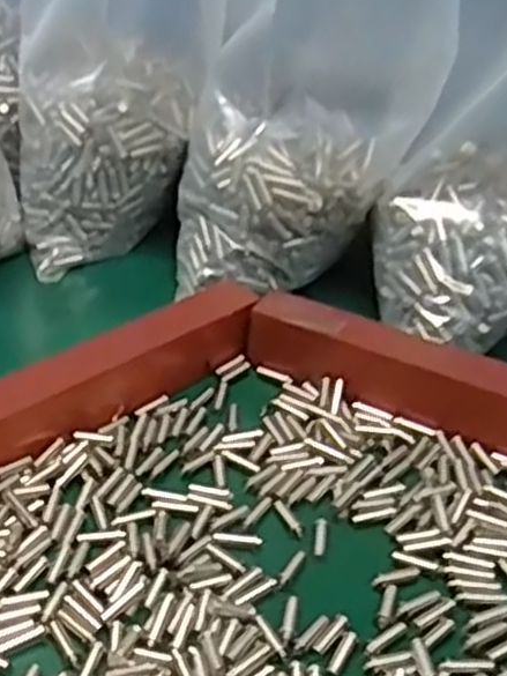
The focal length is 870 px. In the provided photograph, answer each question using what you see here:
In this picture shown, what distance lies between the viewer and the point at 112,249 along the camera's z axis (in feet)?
1.856

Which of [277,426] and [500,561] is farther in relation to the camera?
[277,426]

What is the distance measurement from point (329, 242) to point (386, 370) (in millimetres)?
96

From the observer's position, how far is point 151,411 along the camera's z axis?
1.430 feet

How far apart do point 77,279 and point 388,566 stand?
286 millimetres

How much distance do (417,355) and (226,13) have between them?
0.206 m

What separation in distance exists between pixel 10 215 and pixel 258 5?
0.631ft

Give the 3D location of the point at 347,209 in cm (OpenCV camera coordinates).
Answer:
(5.1, -7.0, 49.7)

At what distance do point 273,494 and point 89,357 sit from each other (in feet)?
0.357

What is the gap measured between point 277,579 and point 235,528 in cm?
3.3

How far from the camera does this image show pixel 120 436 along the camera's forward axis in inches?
16.49

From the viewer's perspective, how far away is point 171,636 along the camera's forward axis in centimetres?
32.5

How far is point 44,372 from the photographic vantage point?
1.309ft

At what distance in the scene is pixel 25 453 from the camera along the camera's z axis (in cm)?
39.9

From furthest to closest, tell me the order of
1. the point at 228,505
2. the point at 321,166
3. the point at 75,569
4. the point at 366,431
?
the point at 321,166
the point at 366,431
the point at 228,505
the point at 75,569

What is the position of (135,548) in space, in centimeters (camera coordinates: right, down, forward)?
(-5.0, 9.0, 36.1)

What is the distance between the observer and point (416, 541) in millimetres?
379

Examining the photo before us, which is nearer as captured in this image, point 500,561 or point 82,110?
point 500,561

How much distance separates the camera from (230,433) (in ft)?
1.404

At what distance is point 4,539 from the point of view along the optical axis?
1.170ft

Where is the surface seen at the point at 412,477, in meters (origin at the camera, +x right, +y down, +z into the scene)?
(0.075, 0.066, 0.413)

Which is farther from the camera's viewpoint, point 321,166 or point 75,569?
point 321,166

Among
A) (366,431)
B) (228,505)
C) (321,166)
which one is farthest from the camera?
(321,166)
